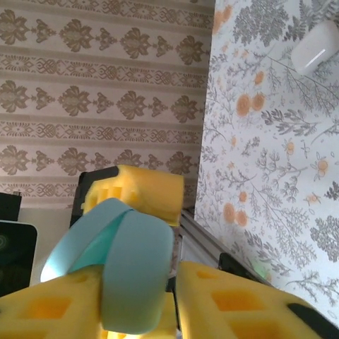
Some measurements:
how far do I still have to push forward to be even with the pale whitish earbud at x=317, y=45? approximately 28.2 cm
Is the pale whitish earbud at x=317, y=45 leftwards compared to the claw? nope
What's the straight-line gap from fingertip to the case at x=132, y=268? approximately 1.4 cm
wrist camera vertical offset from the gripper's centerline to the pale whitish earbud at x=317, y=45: 6.8 cm up
